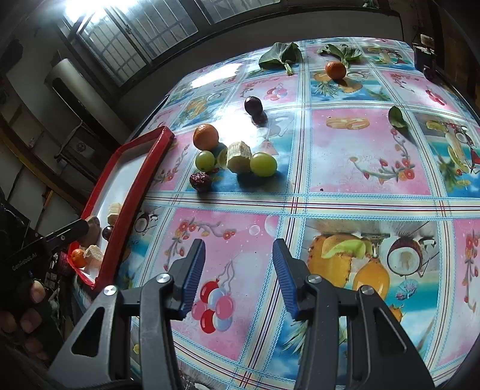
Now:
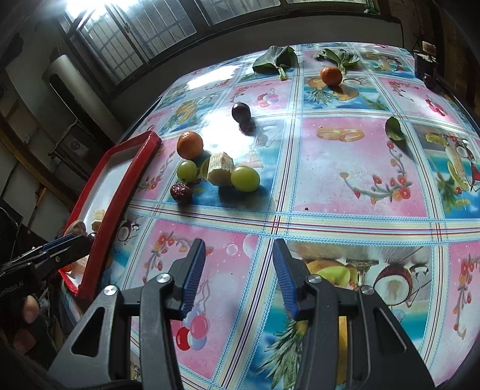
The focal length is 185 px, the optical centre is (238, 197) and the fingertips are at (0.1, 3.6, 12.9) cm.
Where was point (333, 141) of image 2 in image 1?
[341, 130]
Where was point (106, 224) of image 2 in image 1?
[123, 217]
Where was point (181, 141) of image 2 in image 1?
[197, 133]
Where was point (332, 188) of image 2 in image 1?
[344, 171]
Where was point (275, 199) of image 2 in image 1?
[292, 182]
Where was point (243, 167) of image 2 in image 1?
[261, 154]
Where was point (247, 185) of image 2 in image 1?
[265, 171]
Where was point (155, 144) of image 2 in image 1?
[169, 138]
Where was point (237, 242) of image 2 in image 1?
[259, 223]
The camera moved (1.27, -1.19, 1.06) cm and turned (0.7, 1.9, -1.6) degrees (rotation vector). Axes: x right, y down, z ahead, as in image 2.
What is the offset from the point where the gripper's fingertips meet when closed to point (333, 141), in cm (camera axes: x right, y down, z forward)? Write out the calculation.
In image 1: (341, 130)
Lens distortion: too large to triangulate
Estimated depth ≈ 16.5 cm
Right of the camera ≈ 9.7 cm
Down from the camera ≈ -5.7 cm
Offset = (right, down, depth) - fingertips = (9.7, -5.7, 16.5) - (0.1, 3.6, 12.9) = (9.6, -9.3, 3.6) cm
Would the fingertips close on that exact spot? no
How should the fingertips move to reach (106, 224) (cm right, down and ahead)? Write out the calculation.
In image 1: (123, 217)
Lens distortion: too large to triangulate
Estimated depth ≈ 19.8 cm
Right of the camera ≈ -17.4 cm
Down from the camera ≈ 3.6 cm
Offset = (right, down, depth) - fingertips = (-17.4, 3.6, 19.8) - (0.1, 3.6, 12.9) = (-17.5, 0.0, 6.9) cm
Would the fingertips close on that exact spot? no
